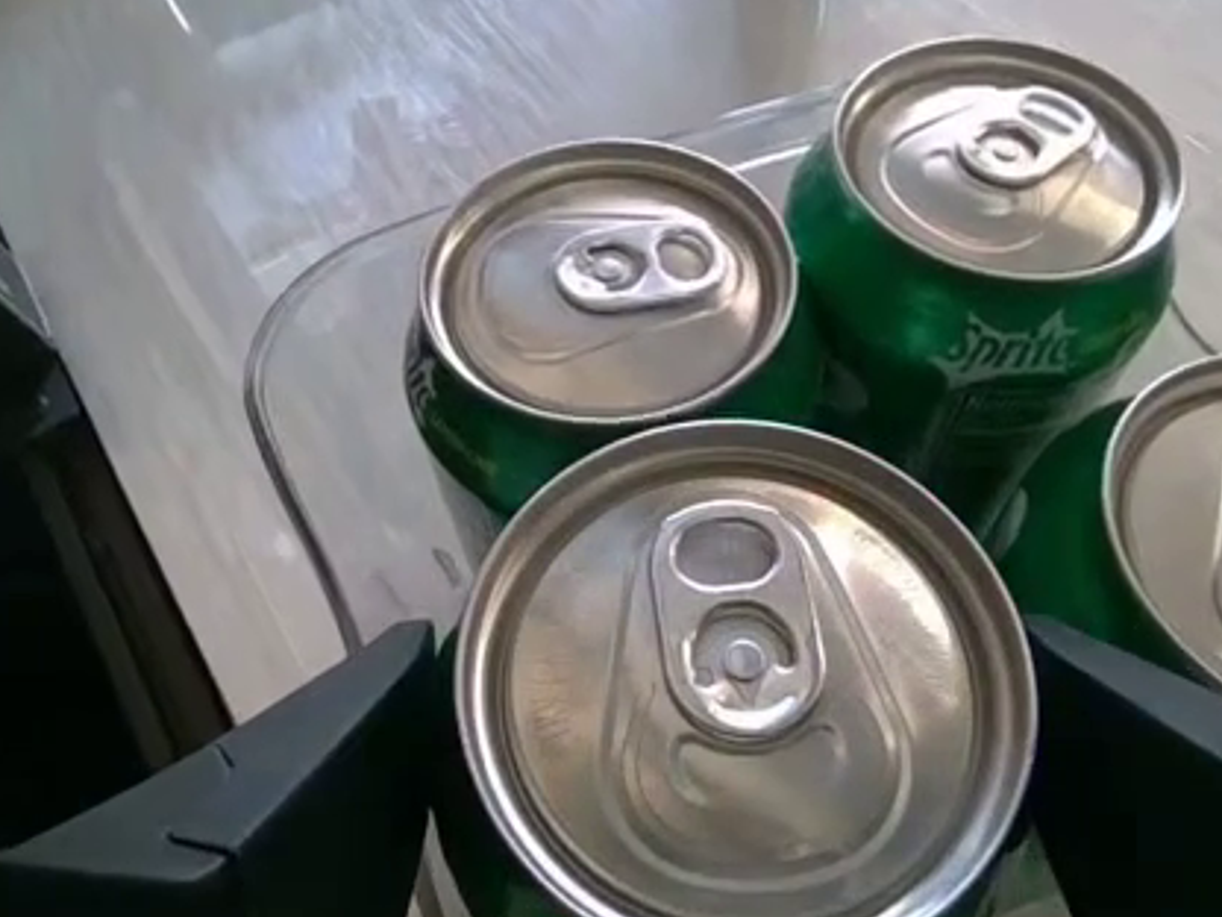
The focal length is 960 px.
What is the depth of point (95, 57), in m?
0.365
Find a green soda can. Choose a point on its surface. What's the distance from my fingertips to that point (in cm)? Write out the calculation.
Where the fingertips would meet: at (729, 661), depth ≈ 10.9 cm
Green soda can: at (747, 712), depth ≈ 8.6 cm
Ahead = object depth − fingertip depth = 8.6 − 10.9 = -2.3 cm
Right of the fingertips ≈ -0.1 cm
Down from the fingertips ≈ 0.1 cm
Total distance = √(ahead² + right² + down²) = √((-2.3)² + (-0.1)² + 0.1²) = 2.3 cm
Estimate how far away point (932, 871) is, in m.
0.080
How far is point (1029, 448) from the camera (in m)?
0.161
